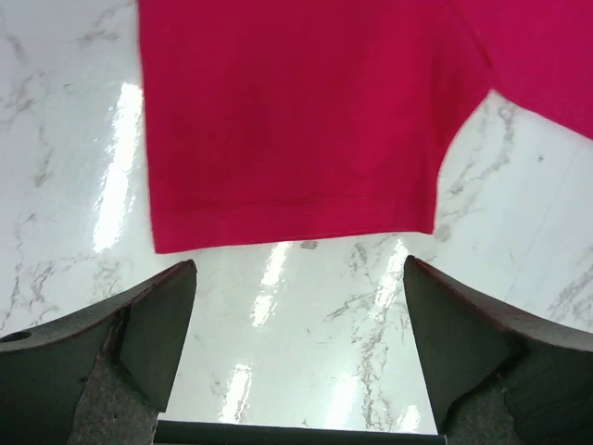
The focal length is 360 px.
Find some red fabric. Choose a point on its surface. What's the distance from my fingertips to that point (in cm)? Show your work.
Where the fingertips would meet: at (297, 269), depth ≈ 14.9 cm
Red fabric: at (303, 118), depth ≈ 19.6 cm
Forward = object depth - fingertip depth = 19.6 - 14.9 = 4.7 cm
Right of the fingertips ≈ 0.3 cm
Down from the fingertips ≈ -7.6 cm
Distance = √(forward² + right² + down²) = √(4.7² + 0.3² + (-7.6)²) = 8.9 cm
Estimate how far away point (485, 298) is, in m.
0.101
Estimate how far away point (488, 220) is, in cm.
25.0
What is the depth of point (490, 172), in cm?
23.9
